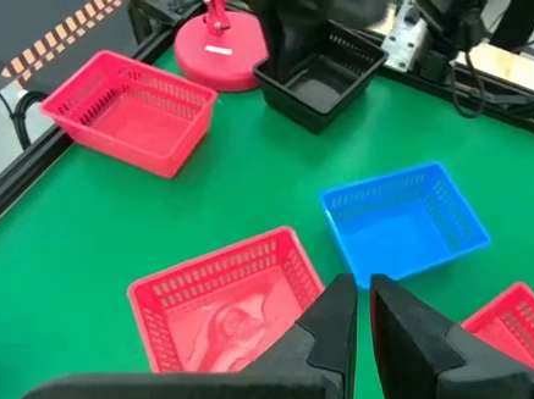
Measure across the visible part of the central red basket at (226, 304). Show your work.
Actual size ≈ 15.0 cm
Edge pixels: (144, 341), (317, 277)
Apparent size = √((317 - 144)² + (341 - 277)²) = 184 px
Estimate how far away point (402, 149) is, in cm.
52.6
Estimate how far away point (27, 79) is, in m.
1.508
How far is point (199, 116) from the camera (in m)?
0.439
